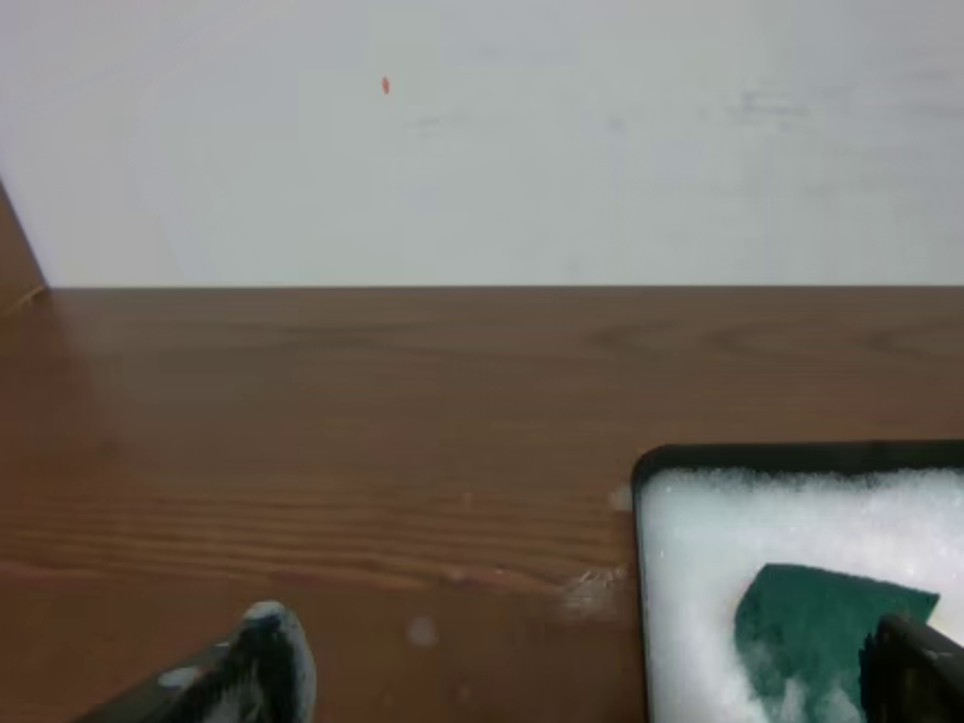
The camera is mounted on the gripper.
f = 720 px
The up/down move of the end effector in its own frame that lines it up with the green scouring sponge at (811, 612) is 11.5 centimetres down.
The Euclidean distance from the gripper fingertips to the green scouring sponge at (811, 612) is 19.3 centimetres.
